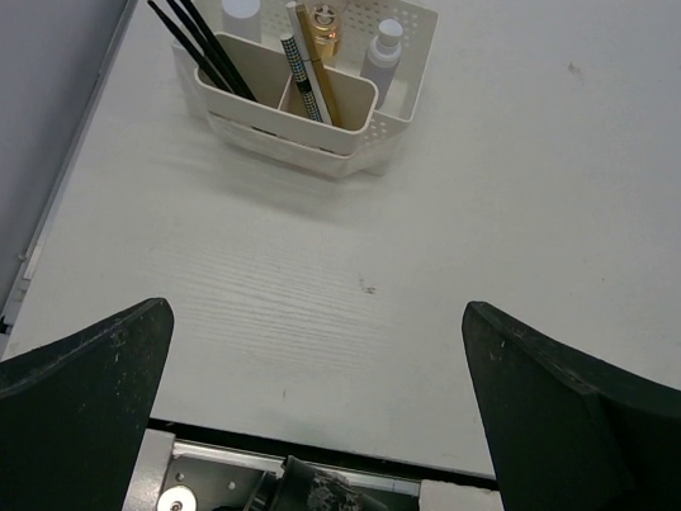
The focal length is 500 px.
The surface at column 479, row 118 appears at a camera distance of 51 centimetres.
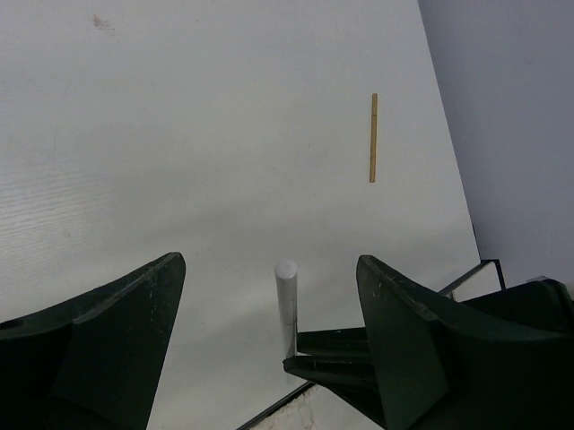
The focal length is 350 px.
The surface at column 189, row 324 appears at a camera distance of 35 centimetres.
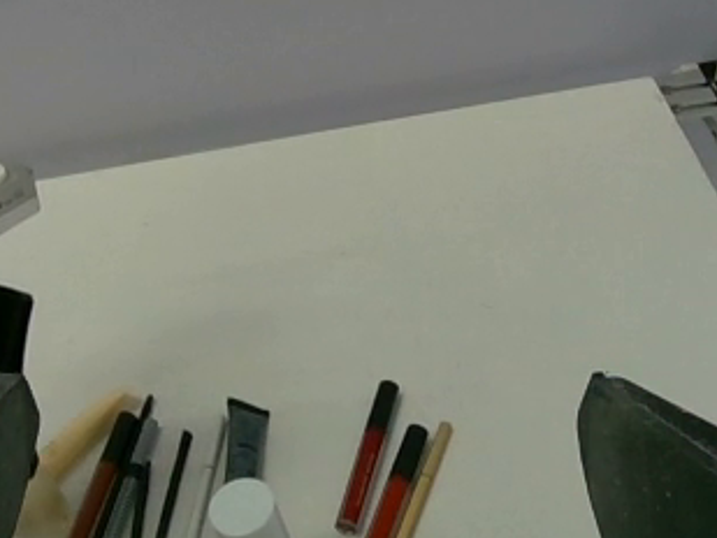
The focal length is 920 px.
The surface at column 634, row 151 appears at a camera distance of 71 centimetres.
